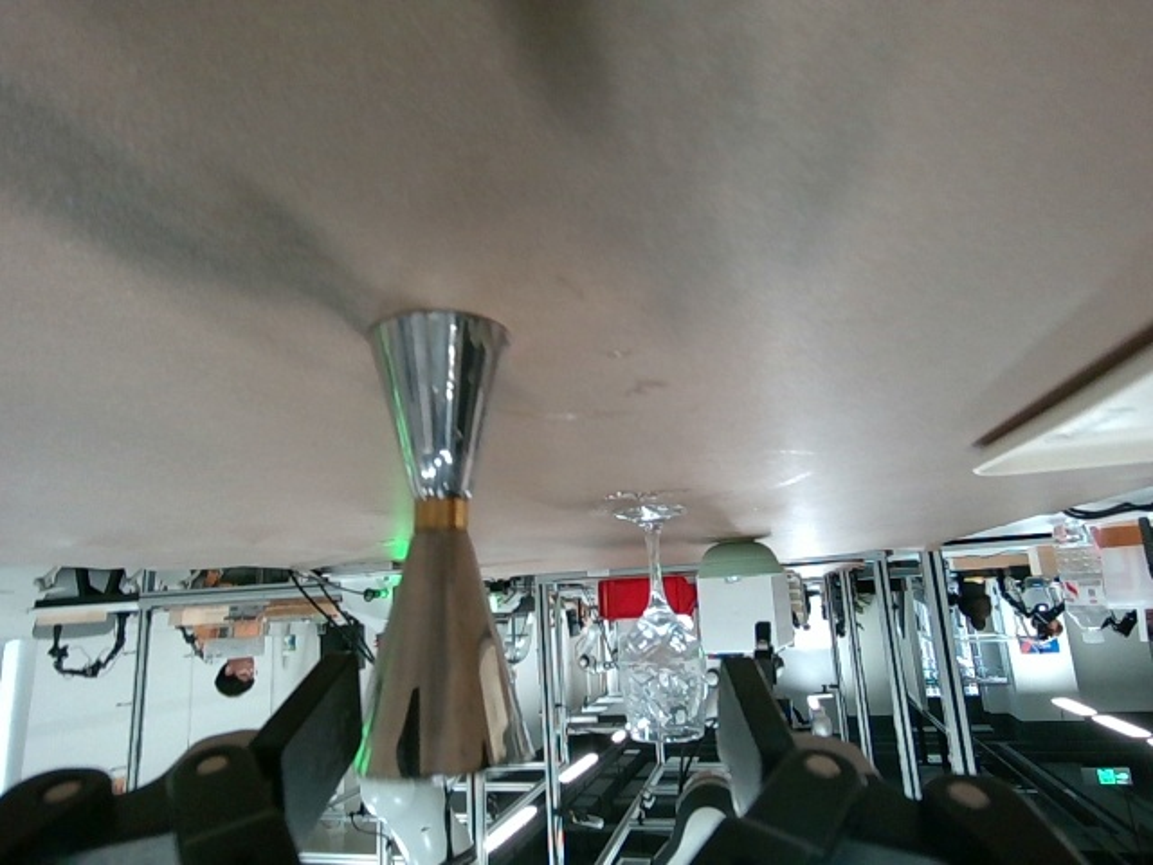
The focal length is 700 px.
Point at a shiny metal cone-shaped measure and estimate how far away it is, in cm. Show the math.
Position in the image: (442, 701)
Edge pixels: (427, 530), (445, 774)
Span in the image = √((445 - 427)² + (774 - 530)²) = 245 px
Physical span ≈ 6.0 cm
Depth = focal length × physical span / span in the image = 700 × 6.0 / 245 = 17.1 cm
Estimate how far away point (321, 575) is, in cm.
121.5
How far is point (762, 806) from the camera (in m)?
0.10
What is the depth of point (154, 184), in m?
0.12
